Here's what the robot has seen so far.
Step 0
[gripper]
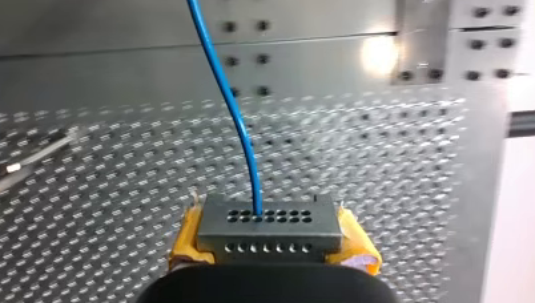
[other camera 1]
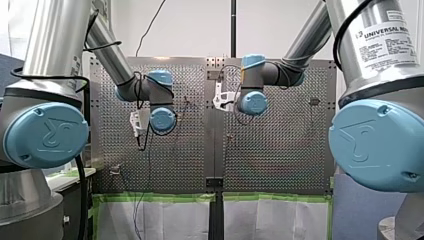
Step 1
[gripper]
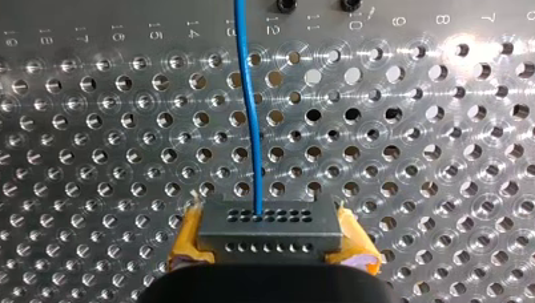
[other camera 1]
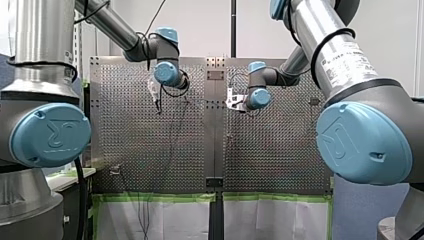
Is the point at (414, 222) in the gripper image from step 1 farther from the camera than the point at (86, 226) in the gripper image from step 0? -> No
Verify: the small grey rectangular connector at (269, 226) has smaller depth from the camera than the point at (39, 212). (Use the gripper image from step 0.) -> Yes
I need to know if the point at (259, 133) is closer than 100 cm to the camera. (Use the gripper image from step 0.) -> Yes
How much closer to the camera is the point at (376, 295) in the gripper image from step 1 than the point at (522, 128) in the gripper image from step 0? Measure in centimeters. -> 38.2 cm
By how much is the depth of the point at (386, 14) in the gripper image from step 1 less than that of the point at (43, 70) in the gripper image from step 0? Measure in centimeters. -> 18.6 cm
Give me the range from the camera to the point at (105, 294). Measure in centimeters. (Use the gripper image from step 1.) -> 25.1 cm
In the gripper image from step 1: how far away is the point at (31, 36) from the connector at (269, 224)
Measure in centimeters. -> 17.9 cm
